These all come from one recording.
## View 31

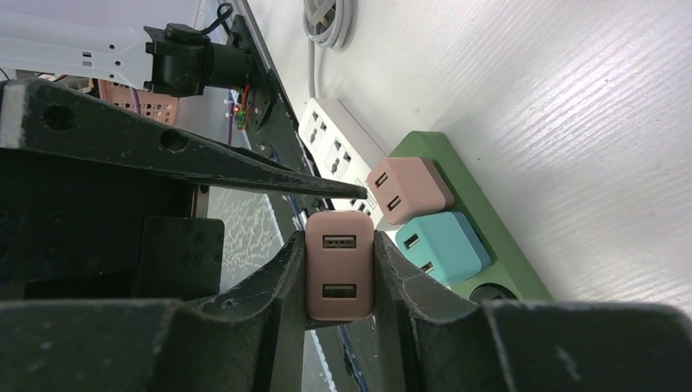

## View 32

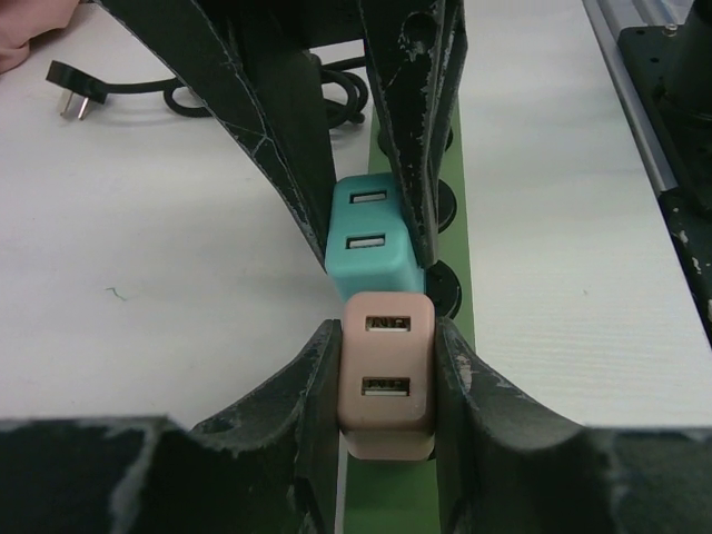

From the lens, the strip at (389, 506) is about 149 millimetres away.
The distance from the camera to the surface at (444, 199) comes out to 210 millimetres.
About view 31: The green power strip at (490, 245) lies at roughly 218 millimetres from the camera.
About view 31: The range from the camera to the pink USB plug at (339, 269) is 126 millimetres.
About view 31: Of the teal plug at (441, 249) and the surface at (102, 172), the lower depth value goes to the surface at (102, 172).
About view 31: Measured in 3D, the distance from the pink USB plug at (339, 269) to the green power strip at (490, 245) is 131 millimetres.
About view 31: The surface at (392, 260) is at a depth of 106 millimetres.
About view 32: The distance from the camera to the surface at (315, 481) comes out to 78 millimetres.
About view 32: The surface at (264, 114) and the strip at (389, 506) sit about 121 millimetres from each other.
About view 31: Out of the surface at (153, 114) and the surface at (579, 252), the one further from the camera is the surface at (153, 114).
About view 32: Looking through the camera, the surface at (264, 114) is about 121 millimetres away.
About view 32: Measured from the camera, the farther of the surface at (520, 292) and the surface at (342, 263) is the surface at (520, 292).
